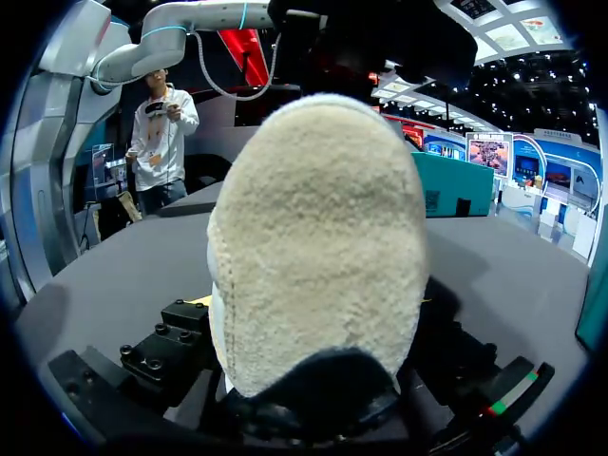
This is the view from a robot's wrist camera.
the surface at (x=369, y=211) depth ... 0.050m.
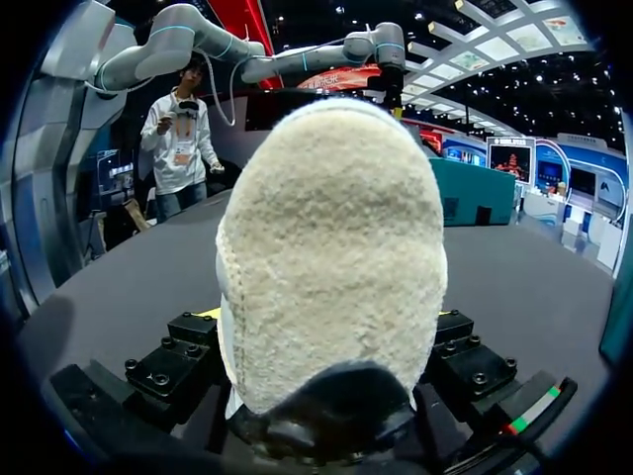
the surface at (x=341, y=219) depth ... 0.047m.
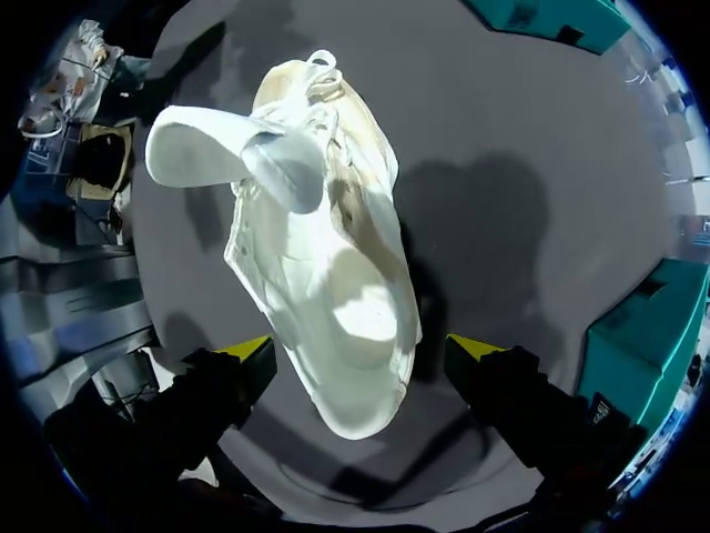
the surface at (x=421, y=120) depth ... 0.188m.
